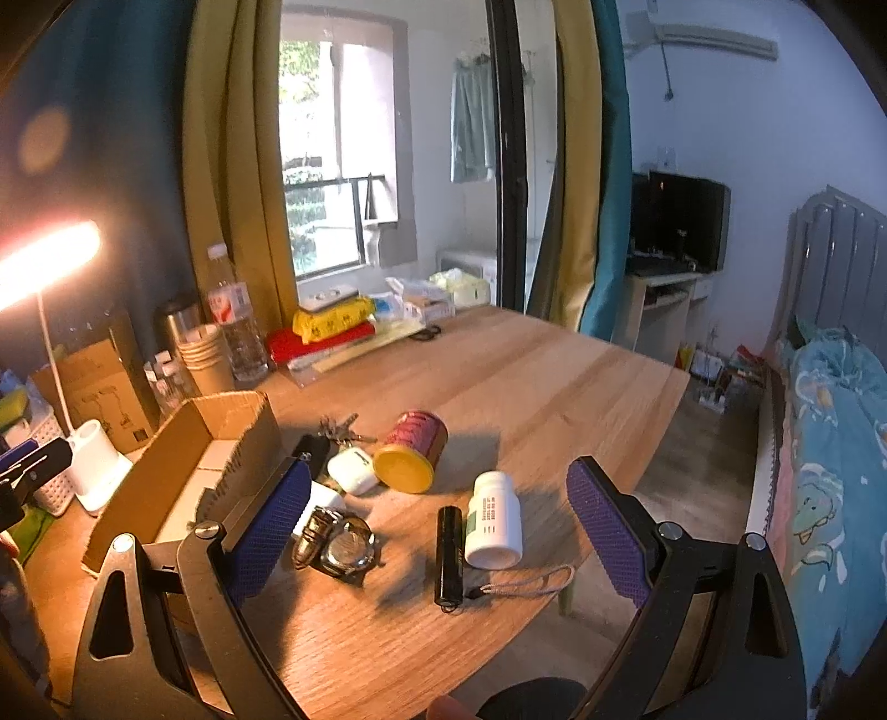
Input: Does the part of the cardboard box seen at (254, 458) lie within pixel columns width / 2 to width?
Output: no
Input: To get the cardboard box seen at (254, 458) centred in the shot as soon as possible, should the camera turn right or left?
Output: left
